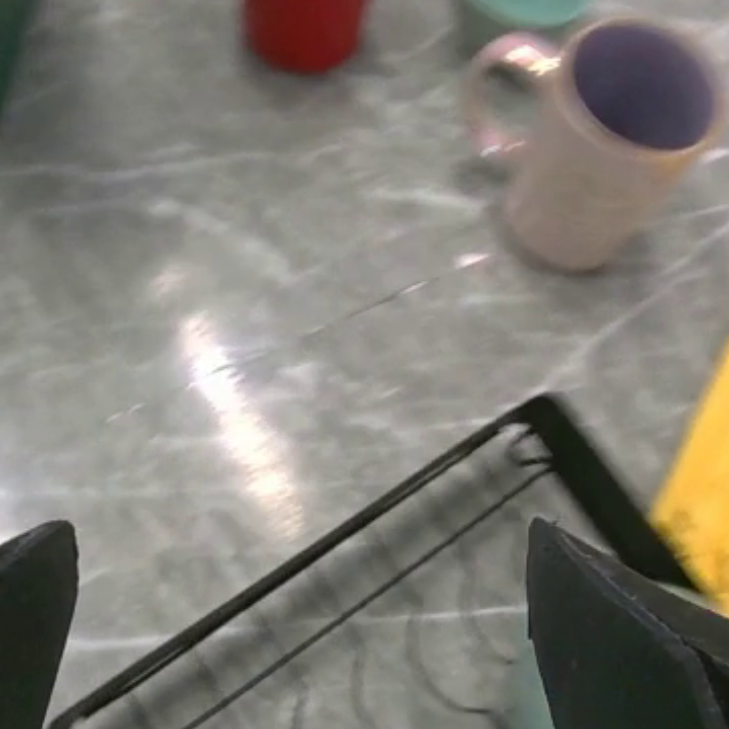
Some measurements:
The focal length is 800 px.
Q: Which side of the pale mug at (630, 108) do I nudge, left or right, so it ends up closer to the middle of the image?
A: right
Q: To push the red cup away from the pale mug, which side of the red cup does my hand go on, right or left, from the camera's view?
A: right
